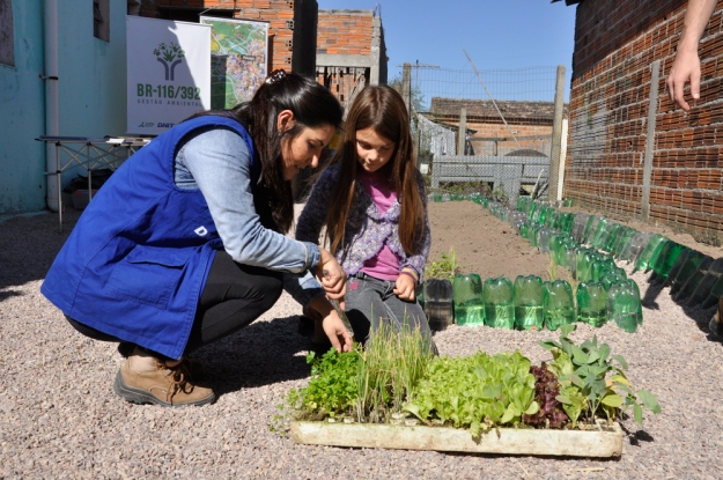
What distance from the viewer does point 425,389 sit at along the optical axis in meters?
2.20

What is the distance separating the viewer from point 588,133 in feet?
29.9

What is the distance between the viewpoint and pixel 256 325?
3.65m

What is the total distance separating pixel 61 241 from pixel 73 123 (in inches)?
129

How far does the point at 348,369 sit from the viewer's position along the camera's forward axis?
2262mm

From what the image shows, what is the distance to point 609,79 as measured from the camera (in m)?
8.32

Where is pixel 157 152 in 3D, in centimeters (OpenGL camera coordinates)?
(-73, 32, -235)

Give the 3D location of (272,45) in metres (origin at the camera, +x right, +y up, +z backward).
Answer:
(-1.45, 3.17, -10.66)

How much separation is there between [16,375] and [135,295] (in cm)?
84

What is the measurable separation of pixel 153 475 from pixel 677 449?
165 cm

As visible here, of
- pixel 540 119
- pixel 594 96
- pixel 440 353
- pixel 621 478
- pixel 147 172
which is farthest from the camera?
pixel 540 119

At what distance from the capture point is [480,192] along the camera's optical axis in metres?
11.4

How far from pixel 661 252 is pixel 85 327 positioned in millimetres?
3675

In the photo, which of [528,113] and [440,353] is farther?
[528,113]

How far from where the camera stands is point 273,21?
35.0ft

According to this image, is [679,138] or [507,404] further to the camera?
[679,138]

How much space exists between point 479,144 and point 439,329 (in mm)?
24622

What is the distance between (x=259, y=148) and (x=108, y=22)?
8790mm

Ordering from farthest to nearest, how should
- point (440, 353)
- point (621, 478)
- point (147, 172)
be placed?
point (440, 353) → point (147, 172) → point (621, 478)

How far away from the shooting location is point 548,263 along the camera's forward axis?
14.6 feet

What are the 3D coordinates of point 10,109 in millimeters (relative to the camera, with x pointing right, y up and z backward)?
(-3839, 1432, -7164)

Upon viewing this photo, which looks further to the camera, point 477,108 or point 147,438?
point 477,108

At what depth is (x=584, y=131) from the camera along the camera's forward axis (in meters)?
9.29
